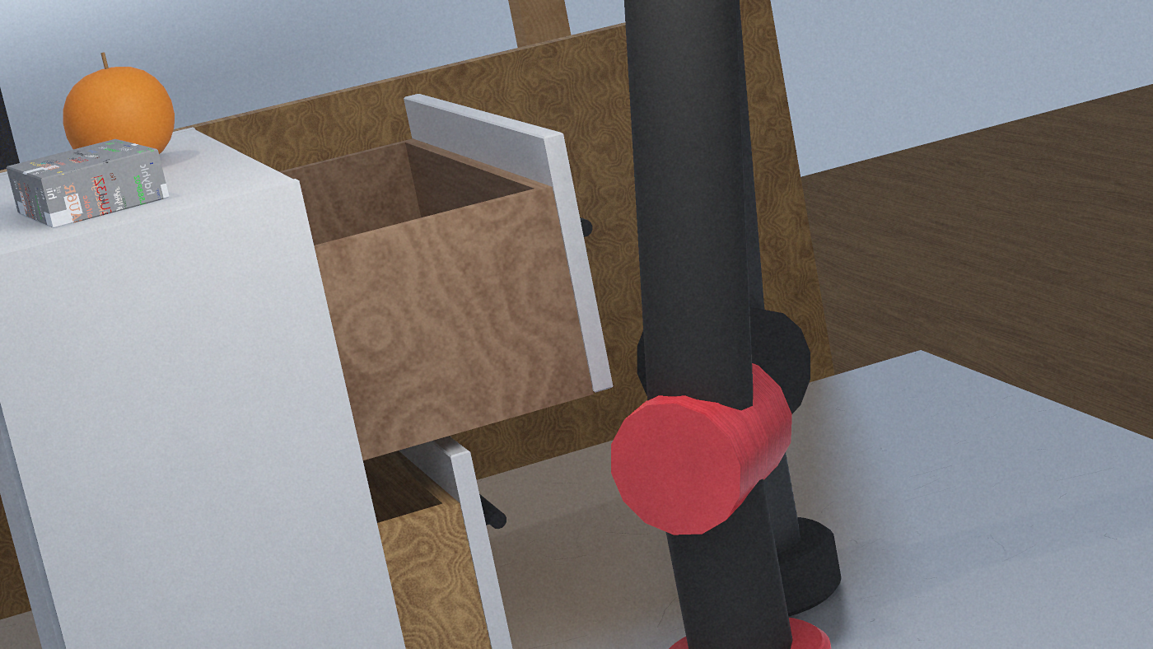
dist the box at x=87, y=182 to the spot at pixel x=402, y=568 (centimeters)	28
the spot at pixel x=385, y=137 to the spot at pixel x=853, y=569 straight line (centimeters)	68
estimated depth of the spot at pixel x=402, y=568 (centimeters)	128
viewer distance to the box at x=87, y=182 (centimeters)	122
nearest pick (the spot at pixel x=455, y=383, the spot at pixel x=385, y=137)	spot at pixel x=455, y=383
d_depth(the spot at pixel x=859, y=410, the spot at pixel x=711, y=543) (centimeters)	54
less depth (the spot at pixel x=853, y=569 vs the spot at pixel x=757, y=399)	spot at pixel x=757, y=399
